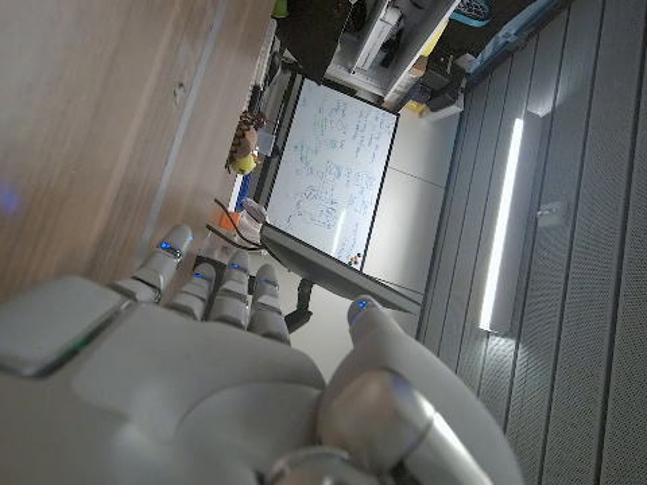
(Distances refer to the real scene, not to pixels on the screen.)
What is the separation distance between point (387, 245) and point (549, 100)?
1.262 metres

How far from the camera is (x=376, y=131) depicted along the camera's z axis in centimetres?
230.9

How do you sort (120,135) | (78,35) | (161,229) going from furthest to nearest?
1. (161,229)
2. (120,135)
3. (78,35)

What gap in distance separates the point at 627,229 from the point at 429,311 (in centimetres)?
122.4

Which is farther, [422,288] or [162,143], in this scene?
[422,288]

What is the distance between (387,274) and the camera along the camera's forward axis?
2.475 m

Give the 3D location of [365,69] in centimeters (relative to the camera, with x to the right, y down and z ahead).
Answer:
(31.0, -124.0, 241.1)

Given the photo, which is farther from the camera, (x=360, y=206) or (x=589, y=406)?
(x=360, y=206)

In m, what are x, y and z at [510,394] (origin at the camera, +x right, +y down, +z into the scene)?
(0.932, 0.715, 1.641)

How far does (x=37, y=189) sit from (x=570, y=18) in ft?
9.121

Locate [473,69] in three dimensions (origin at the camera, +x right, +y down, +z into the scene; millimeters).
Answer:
(1207, -1312, 2671)

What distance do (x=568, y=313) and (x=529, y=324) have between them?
7.57 inches

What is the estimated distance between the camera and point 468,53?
248.9cm

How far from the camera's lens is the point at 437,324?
229.6cm

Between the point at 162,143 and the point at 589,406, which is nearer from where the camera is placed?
the point at 162,143

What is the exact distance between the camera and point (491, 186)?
223.1cm

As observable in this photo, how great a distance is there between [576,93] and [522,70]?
0.577 meters

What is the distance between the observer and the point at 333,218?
7.032 ft

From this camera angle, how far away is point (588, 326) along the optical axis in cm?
141.9

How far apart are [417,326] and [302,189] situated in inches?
54.05

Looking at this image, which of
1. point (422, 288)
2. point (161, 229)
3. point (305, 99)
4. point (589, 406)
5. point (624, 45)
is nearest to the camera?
point (161, 229)

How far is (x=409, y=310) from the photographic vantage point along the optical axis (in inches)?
25.58

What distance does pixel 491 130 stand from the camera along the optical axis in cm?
242.1
